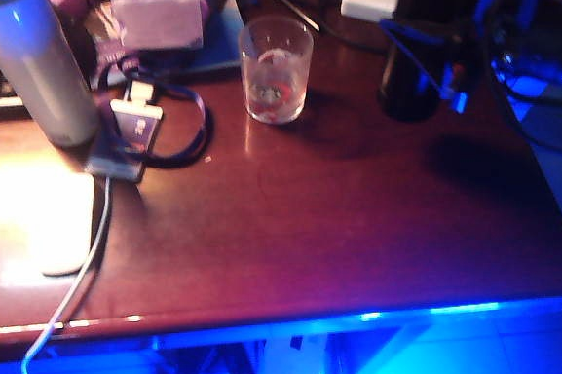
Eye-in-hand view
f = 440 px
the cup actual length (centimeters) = 11.8
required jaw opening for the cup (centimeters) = 7.2
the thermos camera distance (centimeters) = 41.2
